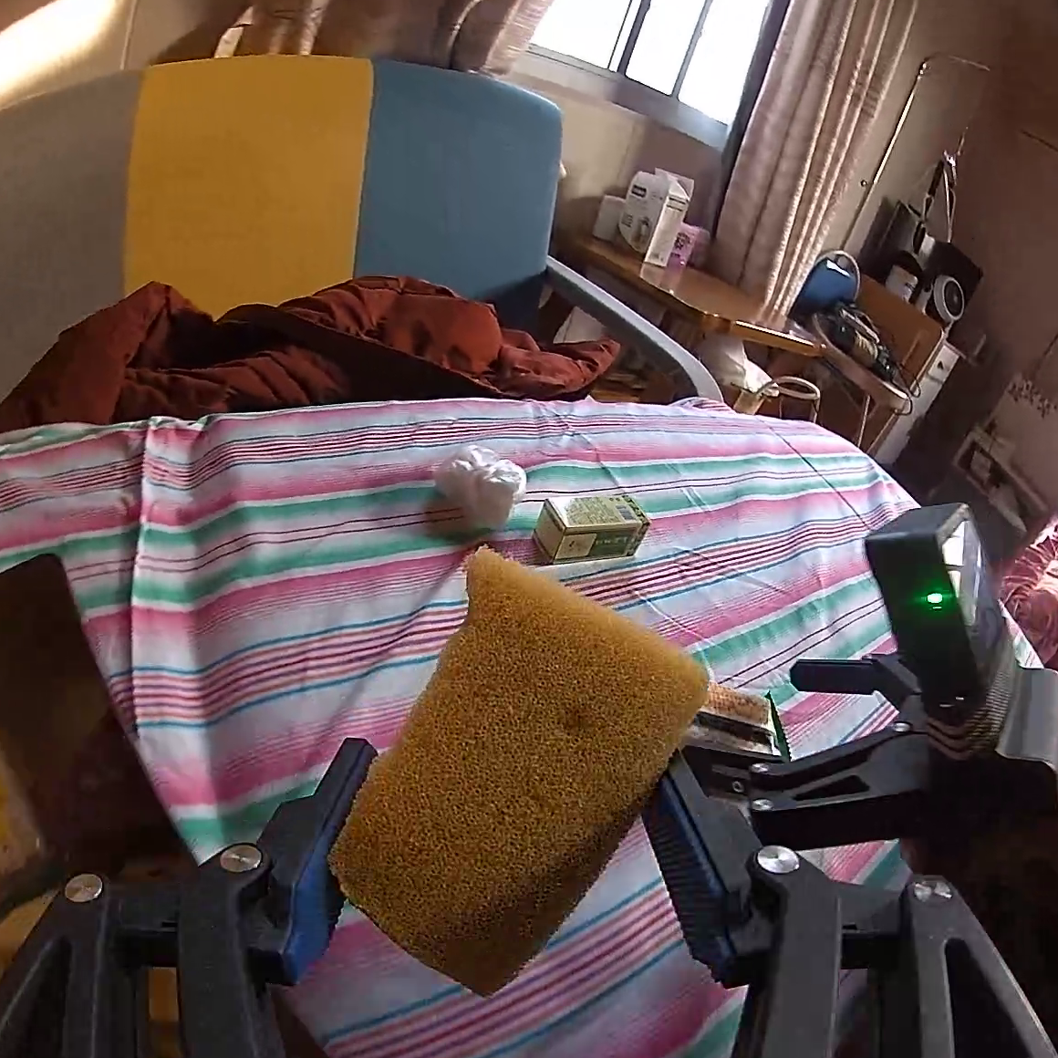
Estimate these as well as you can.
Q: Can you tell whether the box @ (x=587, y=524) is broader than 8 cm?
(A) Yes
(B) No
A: (B) No
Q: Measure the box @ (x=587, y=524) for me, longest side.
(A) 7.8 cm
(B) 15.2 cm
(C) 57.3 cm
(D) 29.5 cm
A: (A) 7.8 cm
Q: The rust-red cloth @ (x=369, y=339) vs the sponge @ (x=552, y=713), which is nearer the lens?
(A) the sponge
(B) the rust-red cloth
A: (A) the sponge
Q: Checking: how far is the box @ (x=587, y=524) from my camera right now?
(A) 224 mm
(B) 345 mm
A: (B) 345 mm
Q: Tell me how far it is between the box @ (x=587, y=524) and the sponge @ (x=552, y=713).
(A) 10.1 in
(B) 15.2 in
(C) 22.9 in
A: (A) 10.1 in
